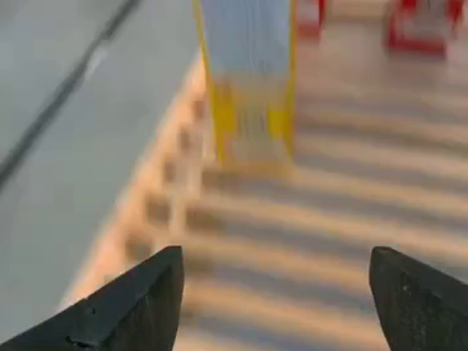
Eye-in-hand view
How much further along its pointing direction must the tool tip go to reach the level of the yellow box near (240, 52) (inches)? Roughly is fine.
Roughly 4 in ahead of the tips.
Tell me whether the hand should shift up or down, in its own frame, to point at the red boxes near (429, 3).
You'd move up.
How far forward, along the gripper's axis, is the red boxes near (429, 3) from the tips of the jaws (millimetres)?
Around 189 mm to go.
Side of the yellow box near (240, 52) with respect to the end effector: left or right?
Left.
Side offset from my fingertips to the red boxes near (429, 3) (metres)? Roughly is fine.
About 0.11 m right.
